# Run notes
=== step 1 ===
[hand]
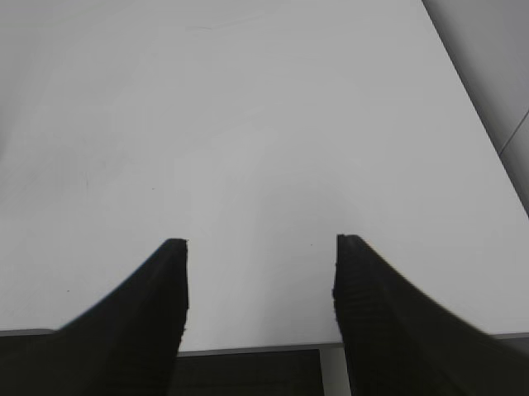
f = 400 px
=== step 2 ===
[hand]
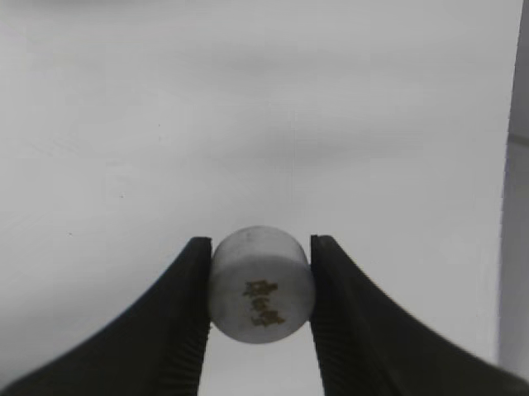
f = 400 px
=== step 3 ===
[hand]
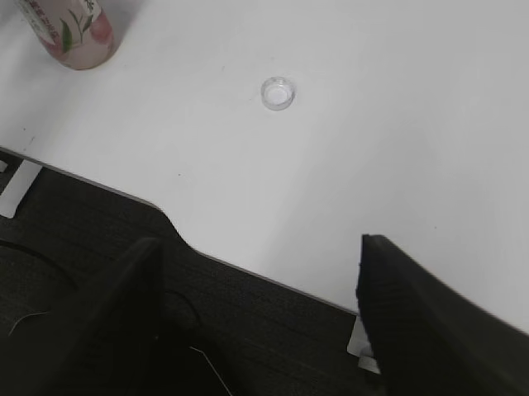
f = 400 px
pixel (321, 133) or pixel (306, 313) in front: Pixel (321, 133)
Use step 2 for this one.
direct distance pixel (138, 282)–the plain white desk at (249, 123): 0.16 metres
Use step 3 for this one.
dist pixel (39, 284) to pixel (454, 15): 1.14 metres
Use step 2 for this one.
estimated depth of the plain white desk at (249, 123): 0.33 metres
